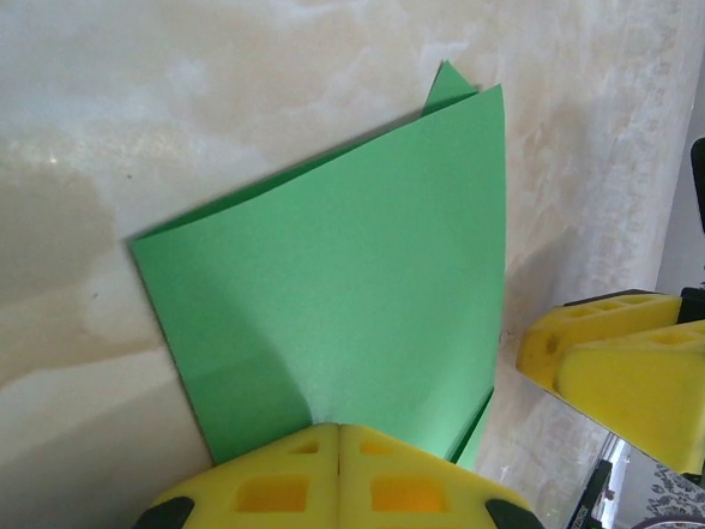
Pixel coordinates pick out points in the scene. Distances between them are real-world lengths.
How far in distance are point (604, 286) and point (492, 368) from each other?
17.6cm

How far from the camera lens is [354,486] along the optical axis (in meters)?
0.067

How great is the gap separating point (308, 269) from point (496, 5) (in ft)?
0.288

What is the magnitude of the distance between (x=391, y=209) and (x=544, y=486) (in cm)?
25.0

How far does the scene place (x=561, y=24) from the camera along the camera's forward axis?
0.515ft

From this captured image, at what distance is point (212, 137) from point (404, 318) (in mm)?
62

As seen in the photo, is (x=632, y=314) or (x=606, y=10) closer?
(x=632, y=314)

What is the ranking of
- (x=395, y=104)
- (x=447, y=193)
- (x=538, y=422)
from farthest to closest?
(x=538, y=422), (x=447, y=193), (x=395, y=104)

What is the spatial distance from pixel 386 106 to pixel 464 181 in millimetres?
37

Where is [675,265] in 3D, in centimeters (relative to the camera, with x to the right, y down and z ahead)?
(37.6, 0.2, 55.8)

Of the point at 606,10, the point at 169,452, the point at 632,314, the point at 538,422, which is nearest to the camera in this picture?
the point at 169,452

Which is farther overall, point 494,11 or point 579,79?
point 579,79

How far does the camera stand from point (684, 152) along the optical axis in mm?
509

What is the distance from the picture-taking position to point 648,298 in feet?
0.594

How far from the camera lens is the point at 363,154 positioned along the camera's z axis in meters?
0.087

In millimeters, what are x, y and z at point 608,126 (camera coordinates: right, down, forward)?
(122, -66, 230)

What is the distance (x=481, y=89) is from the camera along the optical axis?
122 mm

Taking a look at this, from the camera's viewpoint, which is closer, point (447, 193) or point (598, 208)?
point (447, 193)

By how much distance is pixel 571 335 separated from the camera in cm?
16.6

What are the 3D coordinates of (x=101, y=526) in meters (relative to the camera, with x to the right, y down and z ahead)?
(-0.034, 0.035, 0.060)

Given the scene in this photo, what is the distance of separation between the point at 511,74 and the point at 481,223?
0.042m

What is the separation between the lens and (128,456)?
62 mm

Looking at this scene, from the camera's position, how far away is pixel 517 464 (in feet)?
0.716
